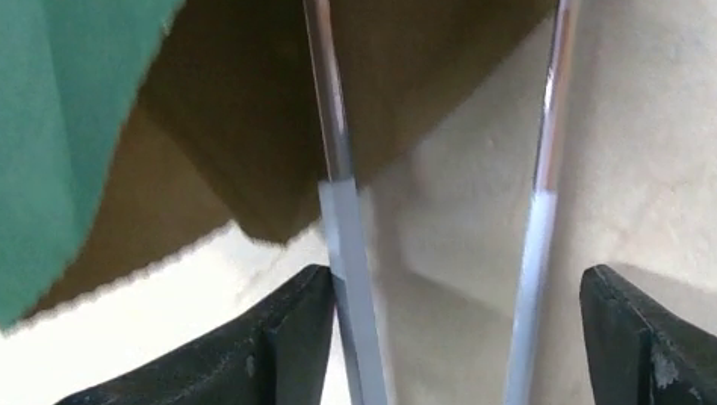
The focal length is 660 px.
Please report the distance between the lens and the surface at (41, 86). Reply in plain English. The z-distance from the camera to the surface at (41, 86) is 8.5 cm.
The surface at (41, 86) is how far from the surface at (584, 123)? Reply in plain English. A straight line from the surface at (584, 123) to the surface at (41, 86) would be 11.1 cm long.
Who's closer to the camera, the surface at (521, 260) or the surface at (21, 268)? Reply in plain English. Comparing the surface at (521, 260) and the surface at (21, 268), the smaller distance from the camera belongs to the surface at (21, 268).
the depth at the surface at (108, 20)? Reply in plain English. Judging by eye, the surface at (108, 20) is 7.7 cm from the camera.
At what distance from the camera does the surface at (499, 331) appear? Reply in plain English. Looking through the camera, the surface at (499, 331) is about 15.9 cm away.
Not the pixel distance, the real one: how far is the surface at (80, 228) from the surface at (499, 331)? Reply in plain English. The 3D distance between the surface at (80, 228) and the surface at (499, 331) comes to 10.4 cm.
What distance is the surface at (584, 123) from the camera at? Reply in plain English. The surface at (584, 123) lies at roughly 14.9 cm from the camera.
What distance separates the surface at (108, 20) from the surface at (521, 260)? Reply in plain English. The surface at (521, 260) lies at a distance from the surface at (108, 20) of about 10.9 cm.
